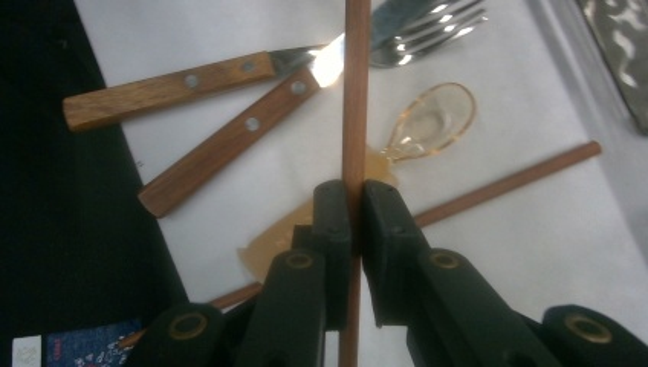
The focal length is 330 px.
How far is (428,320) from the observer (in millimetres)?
63

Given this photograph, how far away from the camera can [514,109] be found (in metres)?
0.172

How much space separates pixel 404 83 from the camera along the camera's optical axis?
6.67 inches

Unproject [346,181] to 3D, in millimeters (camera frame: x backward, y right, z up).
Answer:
(-89, 6, 1)

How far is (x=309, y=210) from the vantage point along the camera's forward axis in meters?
0.148

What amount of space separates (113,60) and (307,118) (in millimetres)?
100

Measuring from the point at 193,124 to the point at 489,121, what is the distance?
5.89 inches

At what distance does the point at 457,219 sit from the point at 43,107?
0.217m

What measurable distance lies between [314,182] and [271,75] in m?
0.054

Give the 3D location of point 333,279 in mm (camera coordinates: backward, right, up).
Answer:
(-70, 2, -20)

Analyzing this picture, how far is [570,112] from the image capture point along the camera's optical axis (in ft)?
0.567

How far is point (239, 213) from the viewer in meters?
0.161

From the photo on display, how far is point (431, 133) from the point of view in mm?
168

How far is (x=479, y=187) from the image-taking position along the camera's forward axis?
0.552 feet

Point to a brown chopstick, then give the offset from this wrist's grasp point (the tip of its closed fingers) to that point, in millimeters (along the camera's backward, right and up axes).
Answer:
(355, 92), offset (28, -1, 29)
